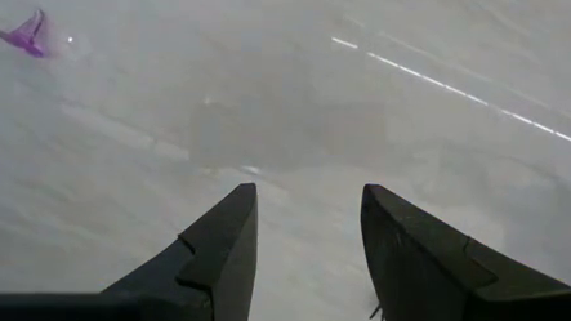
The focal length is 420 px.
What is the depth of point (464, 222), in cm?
22.2
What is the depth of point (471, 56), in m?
0.211
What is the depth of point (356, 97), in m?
0.213
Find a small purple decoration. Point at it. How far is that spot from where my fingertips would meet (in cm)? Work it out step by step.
Where the fingertips would meet: at (322, 210), depth ≈ 10.9 cm
Small purple decoration: at (26, 36), depth ≈ 20.9 cm
Forward = object depth - fingertip depth = 20.9 - 10.9 = 10.0 cm
Right of the fingertips ≈ -13.8 cm
Down from the fingertips ≈ -6.9 cm
Total distance = √(forward² + right² + down²) = √(10.0² + (-13.8)² + (-6.9)²) = 18.4 cm
